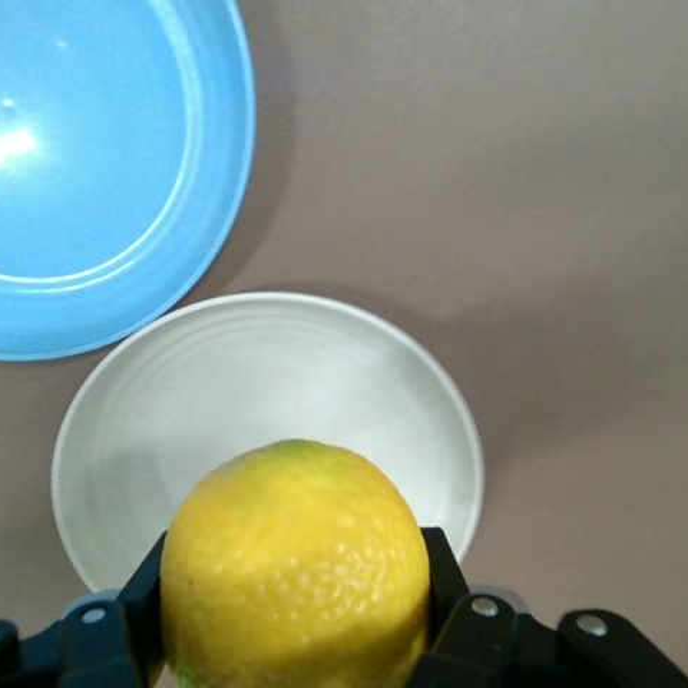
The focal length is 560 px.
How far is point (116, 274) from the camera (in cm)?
24.7
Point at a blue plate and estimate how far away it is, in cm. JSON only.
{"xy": [68, 139], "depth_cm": 23.0}
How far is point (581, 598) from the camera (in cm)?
32.7
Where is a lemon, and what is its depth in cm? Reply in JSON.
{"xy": [297, 559], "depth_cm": 11.4}
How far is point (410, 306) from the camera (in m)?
0.263
